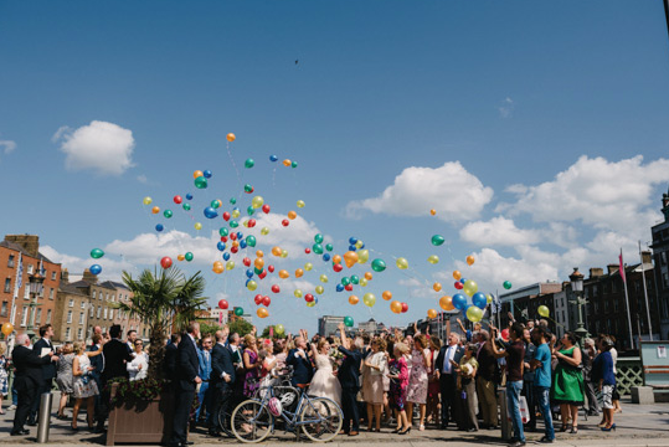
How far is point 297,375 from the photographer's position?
11.3 m

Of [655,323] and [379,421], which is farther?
[655,323]

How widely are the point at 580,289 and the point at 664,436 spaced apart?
394 inches

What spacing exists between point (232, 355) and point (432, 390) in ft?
16.2

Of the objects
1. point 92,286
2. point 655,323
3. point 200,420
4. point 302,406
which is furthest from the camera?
point 92,286

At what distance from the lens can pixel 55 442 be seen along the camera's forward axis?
9409 millimetres

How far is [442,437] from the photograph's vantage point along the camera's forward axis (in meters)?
9.86

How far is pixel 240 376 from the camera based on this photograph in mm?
10806

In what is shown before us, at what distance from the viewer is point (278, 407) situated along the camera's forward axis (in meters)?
9.75

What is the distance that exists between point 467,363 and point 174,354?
6225 mm

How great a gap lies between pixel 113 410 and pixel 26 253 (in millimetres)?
58602

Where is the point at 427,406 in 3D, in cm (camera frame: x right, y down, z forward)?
(253, 498, 1287)

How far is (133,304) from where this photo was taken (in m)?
19.9

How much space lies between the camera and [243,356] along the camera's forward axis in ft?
34.6

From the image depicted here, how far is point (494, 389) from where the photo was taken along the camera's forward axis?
11022 mm

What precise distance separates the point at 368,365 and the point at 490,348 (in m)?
2.71

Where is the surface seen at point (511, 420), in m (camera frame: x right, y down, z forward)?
(3.48, 3.86, 9.25)

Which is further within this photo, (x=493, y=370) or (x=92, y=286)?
(x=92, y=286)

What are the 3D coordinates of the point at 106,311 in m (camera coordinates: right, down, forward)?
(-35.15, 13.51, 73.97)

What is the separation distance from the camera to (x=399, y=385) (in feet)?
36.7

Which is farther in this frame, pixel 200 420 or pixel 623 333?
pixel 623 333

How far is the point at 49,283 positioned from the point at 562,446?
2637 inches

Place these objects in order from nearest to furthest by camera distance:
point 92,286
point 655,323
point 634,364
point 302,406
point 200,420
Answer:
point 302,406, point 200,420, point 634,364, point 655,323, point 92,286
